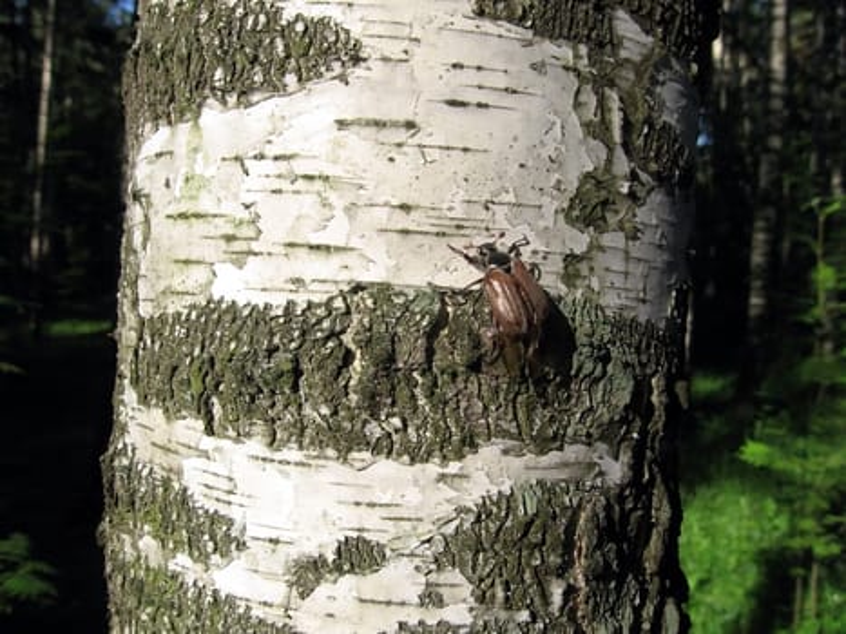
### What depth does the camera see pixel (477, 325) at?
31.6 cm.

### Please give distance of the beetle near (509, 292) from pixel (274, 53).
7.9 cm.

### For this image, determine the depth of the beetle near (509, 292).
31.3 cm.

### Less than 20 cm between the lens and pixel (274, 53)?
No.

### For this image, determine the depth of pixel (633, 158).
33.7 cm.

### What's the z-distance of pixel (549, 406) from the camera?
32.3 cm.

### Report the point-to-point distance between pixel (633, 158) and pixel (477, 325).
5.9 cm.

